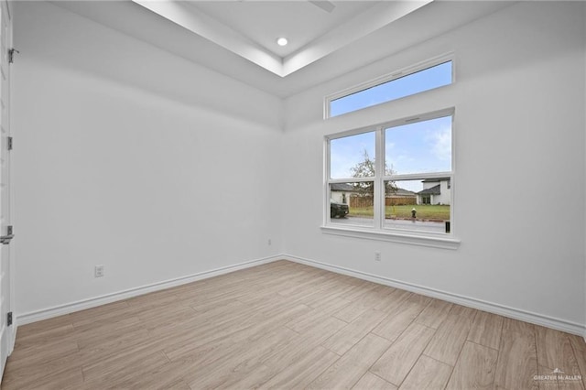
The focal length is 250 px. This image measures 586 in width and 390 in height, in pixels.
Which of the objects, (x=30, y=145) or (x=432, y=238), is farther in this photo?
(x=432, y=238)

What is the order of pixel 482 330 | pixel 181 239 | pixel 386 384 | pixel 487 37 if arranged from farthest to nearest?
pixel 181 239 → pixel 487 37 → pixel 482 330 → pixel 386 384

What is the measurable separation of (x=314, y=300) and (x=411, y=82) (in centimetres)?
289

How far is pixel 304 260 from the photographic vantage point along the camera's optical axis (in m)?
4.29

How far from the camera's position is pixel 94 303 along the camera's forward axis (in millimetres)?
2607

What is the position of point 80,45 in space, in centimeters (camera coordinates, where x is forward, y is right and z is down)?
(256, -215, -151)

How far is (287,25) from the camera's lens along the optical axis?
9.82 ft

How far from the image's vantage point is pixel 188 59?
335 cm

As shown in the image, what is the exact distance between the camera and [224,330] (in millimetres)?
2207

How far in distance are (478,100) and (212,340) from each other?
341cm

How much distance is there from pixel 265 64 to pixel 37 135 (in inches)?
104

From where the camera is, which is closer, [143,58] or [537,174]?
[537,174]

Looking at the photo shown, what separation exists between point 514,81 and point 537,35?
408mm

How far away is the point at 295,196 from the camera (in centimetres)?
445

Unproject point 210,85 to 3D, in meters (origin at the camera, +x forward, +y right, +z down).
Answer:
(3.61, -1.18, -1.56)

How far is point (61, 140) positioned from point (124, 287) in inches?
64.6

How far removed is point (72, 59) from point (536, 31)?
4444 millimetres

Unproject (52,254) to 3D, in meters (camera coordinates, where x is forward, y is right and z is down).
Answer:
(2.40, -2.27, 0.57)

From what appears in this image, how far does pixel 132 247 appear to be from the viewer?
2891 mm

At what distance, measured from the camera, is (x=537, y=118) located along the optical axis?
7.61 feet

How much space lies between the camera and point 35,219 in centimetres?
232

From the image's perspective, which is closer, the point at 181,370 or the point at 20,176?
the point at 181,370

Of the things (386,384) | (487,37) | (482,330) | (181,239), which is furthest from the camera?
(181,239)
